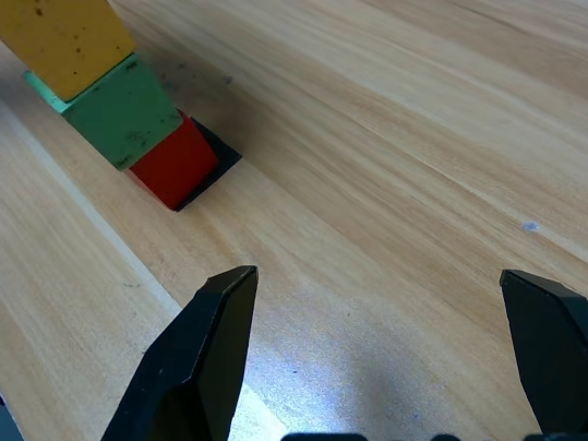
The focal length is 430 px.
**Printed on a clear overhead transparency and flipped over, which side of the red block at (178, 164) would the yellow block at (69, 40) show up on, left or right?
a. right
b. left**
a. right

**Is the yellow block at (69, 40)'s center x pixel coordinate less than the red block at (178, 164)'s?
a. no
b. yes**
b. yes

**Were the photo printed and hung upside down on a wall, which of the red block at (178, 164) or the yellow block at (69, 40) would be seen nearer the floor?
a. the red block
b. the yellow block**
b. the yellow block

**In a horizontally flipped, selfie-style version of this photo, is the green block at (124, 114) on the left or right?
a. left
b. right**
b. right

**If objects in the photo were listed from top to bottom, which of the green block at (124, 114) or the yellow block at (69, 40) would come later?
a. the yellow block
b. the green block**
b. the green block

